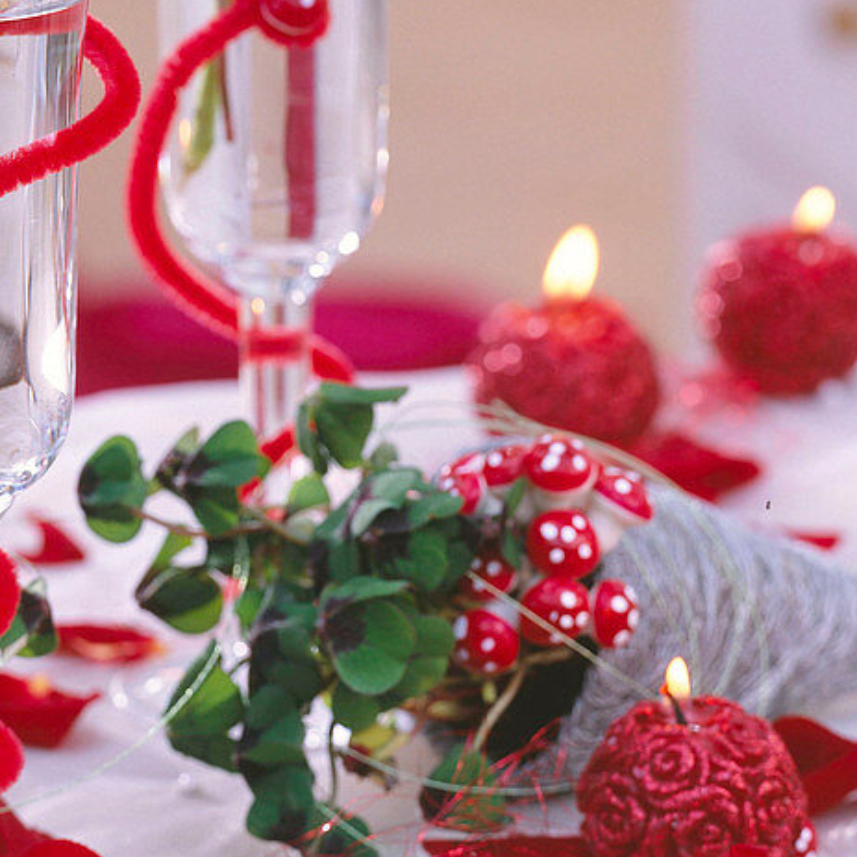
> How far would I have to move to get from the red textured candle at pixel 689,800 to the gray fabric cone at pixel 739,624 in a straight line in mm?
74
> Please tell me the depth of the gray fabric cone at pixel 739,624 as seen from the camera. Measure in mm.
808
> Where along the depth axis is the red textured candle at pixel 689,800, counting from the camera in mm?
741
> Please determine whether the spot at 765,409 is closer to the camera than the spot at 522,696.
No
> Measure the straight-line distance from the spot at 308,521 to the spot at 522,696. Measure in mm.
57
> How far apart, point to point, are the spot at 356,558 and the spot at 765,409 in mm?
279
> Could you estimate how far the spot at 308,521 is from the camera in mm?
799
